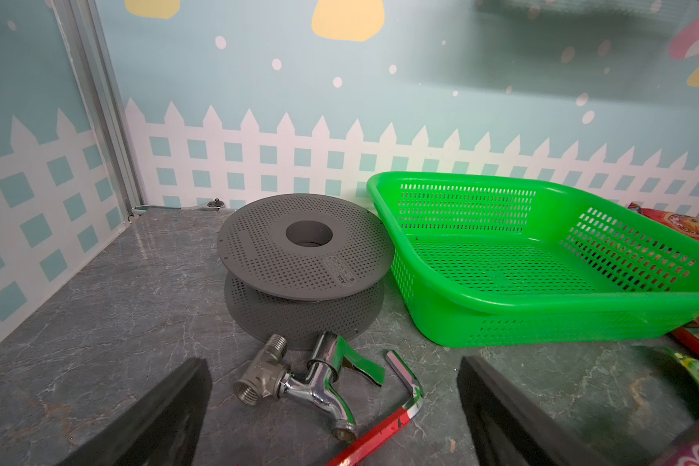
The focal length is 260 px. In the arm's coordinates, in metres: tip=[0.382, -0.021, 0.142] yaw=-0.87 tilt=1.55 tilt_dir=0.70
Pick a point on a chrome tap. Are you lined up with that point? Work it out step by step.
Chrome tap: pixel (268, 379)
Spot straight below the gripper: below the picture
Error right in the picture ≈ -0.041 m
Error up in the picture ≈ 0.068 m
Picture right, in the arm's axes = (cos(yaw), sin(yaw)) = (cos(-0.87), sin(-0.87)) = (0.645, -0.764)
Picture up, in the arm's axes = (-sin(yaw), cos(yaw)) = (0.764, 0.645)
Move = error right × picture right + error up × picture up = -0.041 × (0.645, -0.764) + 0.068 × (0.764, 0.645) = (0.026, 0.075) m
Target = tip + move = (0.382, -0.021) + (0.026, 0.075) = (0.408, 0.054) m
Length of the move = √(0.026² + 0.075²) = 0.079 m
Lined up (within 0.02 m)? 0.079 ≥ 0.02, so no
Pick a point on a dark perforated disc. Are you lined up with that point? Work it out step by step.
Dark perforated disc: pixel (268, 314)
Spot straight below the gripper: below the picture
Error right in the picture ≈ -0.056 m
Error up in the picture ≈ 0.147 m
Picture right, in the arm's axes = (cos(yaw), sin(yaw)) = (cos(-0.87), sin(-0.87)) = (0.645, -0.764)
Picture up, in the arm's axes = (-sin(yaw), cos(yaw)) = (0.764, 0.645)
Move = error right × picture right + error up × picture up = -0.056 × (0.645, -0.764) + 0.147 × (0.764, 0.645) = (0.076, 0.138) m
Target = tip + move = (0.382, -0.021) + (0.076, 0.138) = (0.458, 0.117) m
Length of the move = √(0.076² + 0.138²) = 0.158 m
Lined up (within 0.02 m)? 0.158 ≥ 0.02, so no
